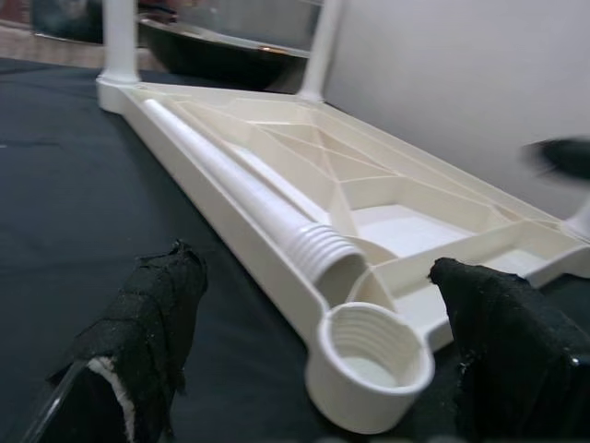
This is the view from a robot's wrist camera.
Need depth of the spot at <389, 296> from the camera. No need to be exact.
8 inches from the camera.
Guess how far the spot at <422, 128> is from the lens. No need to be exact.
26 inches.
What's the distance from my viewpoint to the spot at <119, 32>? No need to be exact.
About 19 inches.
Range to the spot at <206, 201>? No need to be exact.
Approximately 12 inches.
